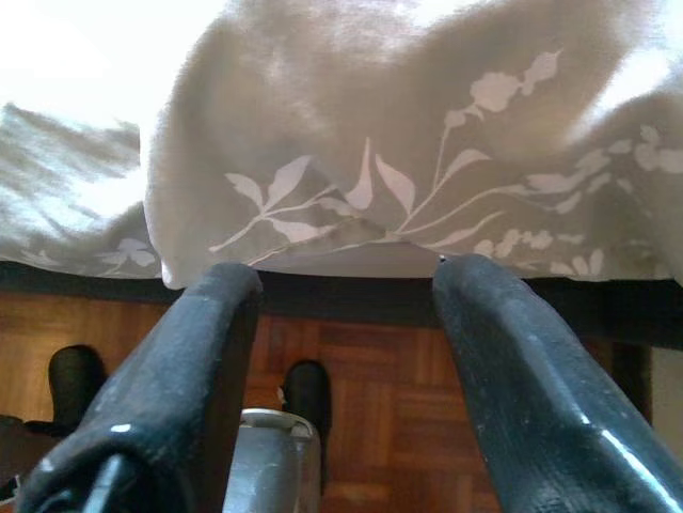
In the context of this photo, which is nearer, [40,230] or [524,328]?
[524,328]

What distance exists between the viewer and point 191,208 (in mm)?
196

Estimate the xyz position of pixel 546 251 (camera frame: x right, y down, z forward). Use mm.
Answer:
(118, 0, 240)

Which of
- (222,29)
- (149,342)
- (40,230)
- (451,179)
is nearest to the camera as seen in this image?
(149,342)

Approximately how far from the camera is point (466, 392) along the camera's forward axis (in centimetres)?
9.0

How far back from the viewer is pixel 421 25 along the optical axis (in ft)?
0.478

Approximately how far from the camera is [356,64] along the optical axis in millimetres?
151

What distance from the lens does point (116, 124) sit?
0.682ft

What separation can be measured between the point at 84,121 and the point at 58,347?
62.2 centimetres

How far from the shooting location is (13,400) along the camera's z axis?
2.261 ft

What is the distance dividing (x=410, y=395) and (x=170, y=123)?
0.651 metres

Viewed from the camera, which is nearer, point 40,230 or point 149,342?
point 149,342

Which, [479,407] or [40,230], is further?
[40,230]

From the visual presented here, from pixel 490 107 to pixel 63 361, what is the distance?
28.68 inches

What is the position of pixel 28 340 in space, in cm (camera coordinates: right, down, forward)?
(-50.6, 14.3, 68.4)

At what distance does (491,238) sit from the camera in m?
0.231

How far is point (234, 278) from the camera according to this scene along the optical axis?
85 mm

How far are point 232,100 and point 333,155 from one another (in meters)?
0.045

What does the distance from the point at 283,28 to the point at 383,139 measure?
0.187ft

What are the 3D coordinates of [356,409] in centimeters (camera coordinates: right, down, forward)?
(2.8, 26.7, 71.6)

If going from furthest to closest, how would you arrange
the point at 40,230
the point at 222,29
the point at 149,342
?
the point at 40,230, the point at 222,29, the point at 149,342

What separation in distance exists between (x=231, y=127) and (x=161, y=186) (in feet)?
0.137

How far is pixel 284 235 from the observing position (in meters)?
0.223
